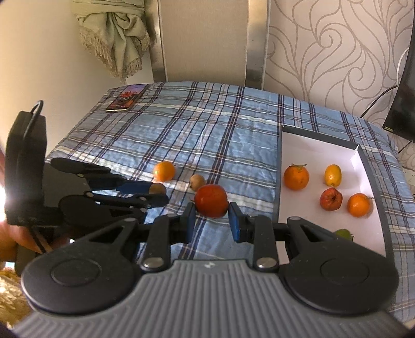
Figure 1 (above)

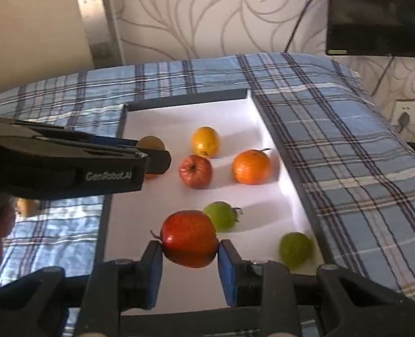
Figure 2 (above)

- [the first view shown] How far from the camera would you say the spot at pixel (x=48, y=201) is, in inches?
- It's roughly 4.4 in from the lens.
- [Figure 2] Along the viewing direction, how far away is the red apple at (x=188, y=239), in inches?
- Around 5.3 in.
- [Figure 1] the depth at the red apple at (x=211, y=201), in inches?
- Looks like 5.3 in.
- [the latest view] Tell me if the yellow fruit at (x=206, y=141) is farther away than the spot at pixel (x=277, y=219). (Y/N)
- Y
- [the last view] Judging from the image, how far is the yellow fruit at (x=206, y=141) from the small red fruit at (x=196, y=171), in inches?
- Somewhere around 2.3 in.
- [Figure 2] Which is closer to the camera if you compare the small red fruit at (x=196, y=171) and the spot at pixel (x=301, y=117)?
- Looks like the small red fruit at (x=196, y=171).
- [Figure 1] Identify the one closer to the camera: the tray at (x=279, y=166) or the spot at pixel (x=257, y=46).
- Closer: the tray at (x=279, y=166)
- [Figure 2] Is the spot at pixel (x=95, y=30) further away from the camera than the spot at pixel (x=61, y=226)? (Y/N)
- Y
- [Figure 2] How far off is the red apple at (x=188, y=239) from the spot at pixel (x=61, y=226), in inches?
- Around 9.0 in, point to point.
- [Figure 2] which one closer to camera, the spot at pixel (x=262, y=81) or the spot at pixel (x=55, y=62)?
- The spot at pixel (x=262, y=81) is nearer the lens.
